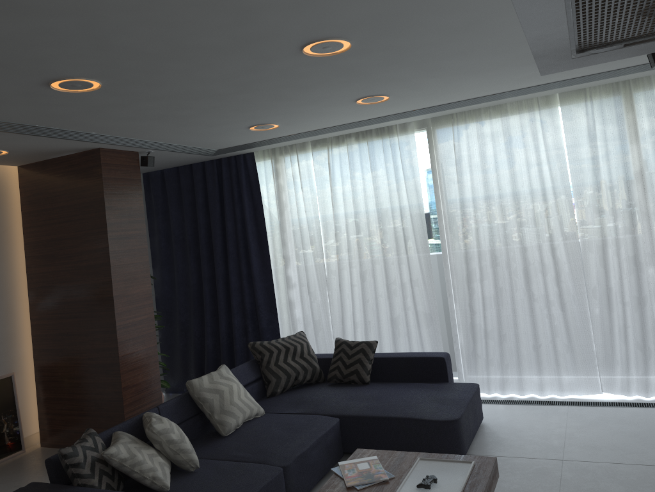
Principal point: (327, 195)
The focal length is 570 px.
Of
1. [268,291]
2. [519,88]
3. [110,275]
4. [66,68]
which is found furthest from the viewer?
[268,291]

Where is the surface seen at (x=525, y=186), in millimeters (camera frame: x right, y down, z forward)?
(1739, -77, 4962)

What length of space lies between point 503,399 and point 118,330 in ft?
11.0

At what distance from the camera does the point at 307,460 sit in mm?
3533

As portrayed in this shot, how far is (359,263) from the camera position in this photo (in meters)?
5.60

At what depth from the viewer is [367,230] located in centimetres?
560

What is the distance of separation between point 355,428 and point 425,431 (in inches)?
20.4

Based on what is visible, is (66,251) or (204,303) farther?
(204,303)

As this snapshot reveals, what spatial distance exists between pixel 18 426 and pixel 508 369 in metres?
4.35

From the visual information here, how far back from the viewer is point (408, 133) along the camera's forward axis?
542 centimetres

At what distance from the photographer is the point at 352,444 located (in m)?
4.04

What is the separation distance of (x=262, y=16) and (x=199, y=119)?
6.33ft

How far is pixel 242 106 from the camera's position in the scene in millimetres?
3931

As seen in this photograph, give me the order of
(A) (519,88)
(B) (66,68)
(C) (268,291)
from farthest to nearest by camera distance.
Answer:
1. (C) (268,291)
2. (A) (519,88)
3. (B) (66,68)

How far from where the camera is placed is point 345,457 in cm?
407

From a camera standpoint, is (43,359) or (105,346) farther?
(43,359)

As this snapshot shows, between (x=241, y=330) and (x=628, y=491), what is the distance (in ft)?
13.0

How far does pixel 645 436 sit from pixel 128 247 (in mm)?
4222

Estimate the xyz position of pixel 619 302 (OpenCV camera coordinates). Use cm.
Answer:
(239, 87, 462)

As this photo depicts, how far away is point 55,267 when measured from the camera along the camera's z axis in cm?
502

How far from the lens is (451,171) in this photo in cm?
522

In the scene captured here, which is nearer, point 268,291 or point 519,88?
point 519,88

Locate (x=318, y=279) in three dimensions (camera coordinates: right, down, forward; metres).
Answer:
(-0.09, 0.86, 5.81)
